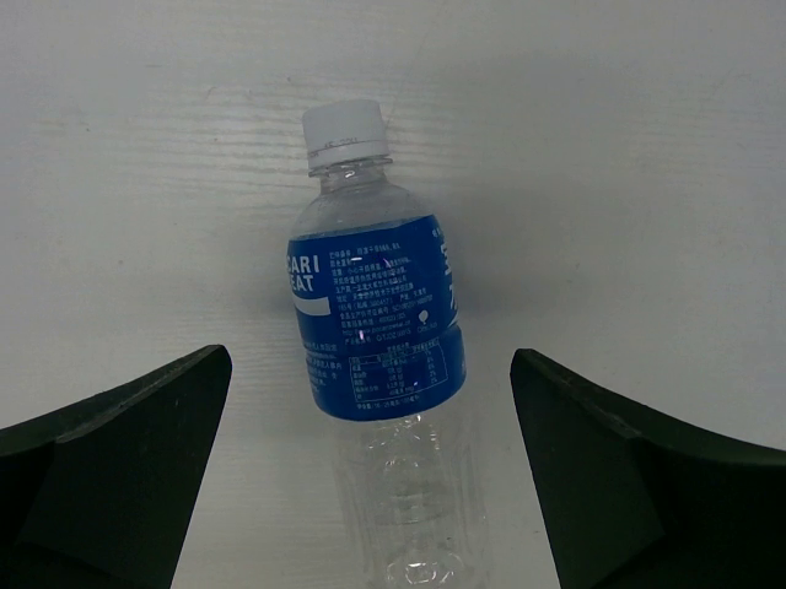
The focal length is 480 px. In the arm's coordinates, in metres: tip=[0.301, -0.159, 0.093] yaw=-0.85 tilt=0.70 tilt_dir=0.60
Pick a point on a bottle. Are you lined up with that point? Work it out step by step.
Bottle: at (366, 257)
Where the gripper would land if lowered straight down: (367, 343)
Offset right in the picture ≈ 0.000 m
Offset up in the picture ≈ 0.029 m
Picture right, in the arm's axes = (cos(yaw), sin(yaw)) = (cos(-0.85), sin(-0.85)) = (0.660, -0.751)
Picture up, in the arm's axes = (-sin(yaw), cos(yaw)) = (0.751, 0.660)
Move = offset right × picture right + offset up × picture up = 0.000 × (0.660, -0.751) + 0.029 × (0.751, 0.660) = (0.022, 0.019) m
New position = tip + move = (0.301, -0.159) + (0.022, 0.019) = (0.323, -0.140) m
Distance to move = √(0.022² + 0.019²) = 0.029 m
Lined up (within 0.02 m)? 0.029 ≥ 0.02, so no
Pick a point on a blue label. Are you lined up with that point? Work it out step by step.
Blue label: at (372, 287)
Where the gripper would land if lowered straight down: (367, 343)
Offset right in the picture ≈ 0.002 m
Offset up in the picture ≈ 0.019 m
Picture right, in the arm's axes = (cos(yaw), sin(yaw)) = (cos(-0.85), sin(-0.85)) = (0.660, -0.751)
Picture up, in the arm's axes = (-sin(yaw), cos(yaw)) = (0.751, 0.660)
Move = offset right × picture right + offset up × picture up = 0.002 × (0.660, -0.751) + 0.019 × (0.751, 0.660) = (0.016, 0.011) m
New position = tip + move = (0.301, -0.159) + (0.016, 0.011) = (0.317, -0.148) m
Distance to move = √(0.016² + 0.011²) = 0.019 m
Lined up (within 0.02 m)? 0.019 < 0.02, so yes
